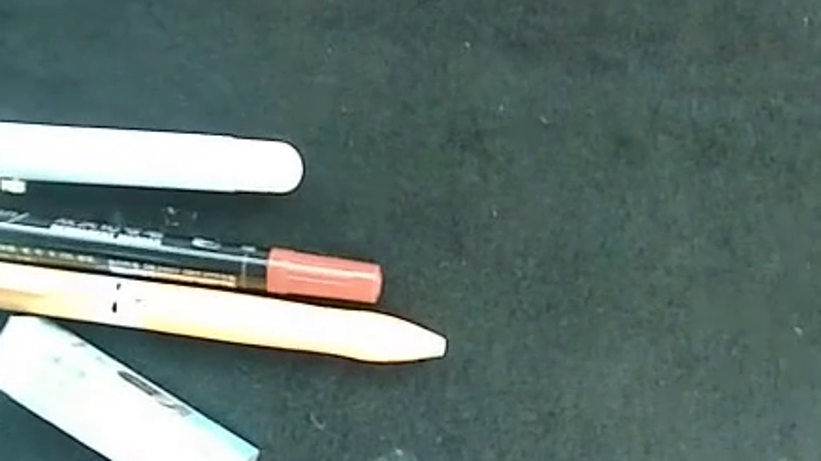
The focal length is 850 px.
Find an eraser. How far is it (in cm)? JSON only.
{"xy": [74, 386], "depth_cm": 19.2}
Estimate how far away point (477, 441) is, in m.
0.213
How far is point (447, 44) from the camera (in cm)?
21.2
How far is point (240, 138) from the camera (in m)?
0.208
